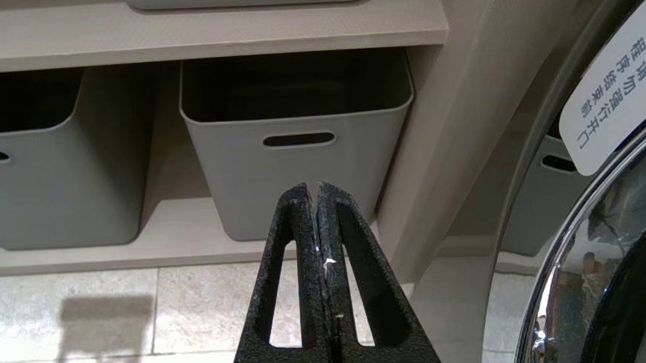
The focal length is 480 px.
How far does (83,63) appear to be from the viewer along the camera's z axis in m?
0.43

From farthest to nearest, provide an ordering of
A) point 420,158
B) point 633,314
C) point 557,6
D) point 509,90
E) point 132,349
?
point 132,349, point 420,158, point 509,90, point 557,6, point 633,314

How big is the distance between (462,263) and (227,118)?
523mm

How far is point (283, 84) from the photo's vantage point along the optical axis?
88.2 cm

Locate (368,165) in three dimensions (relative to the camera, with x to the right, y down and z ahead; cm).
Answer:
(5.6, -2.0, 62.3)

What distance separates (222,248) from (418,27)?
48.1cm

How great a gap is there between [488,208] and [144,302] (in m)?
0.58

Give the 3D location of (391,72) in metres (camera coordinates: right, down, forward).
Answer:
(0.084, -0.135, 0.628)

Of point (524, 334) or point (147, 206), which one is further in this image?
point (147, 206)

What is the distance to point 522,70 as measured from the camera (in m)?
0.41

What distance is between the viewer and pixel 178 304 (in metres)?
0.76

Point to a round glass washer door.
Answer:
(639, 304)

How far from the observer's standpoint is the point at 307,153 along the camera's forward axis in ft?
1.92

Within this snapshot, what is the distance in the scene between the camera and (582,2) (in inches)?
10.77

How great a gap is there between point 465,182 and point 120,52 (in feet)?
1.23

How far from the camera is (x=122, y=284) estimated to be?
2.522 ft

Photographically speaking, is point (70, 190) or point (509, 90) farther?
point (70, 190)

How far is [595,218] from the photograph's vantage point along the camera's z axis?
255 millimetres
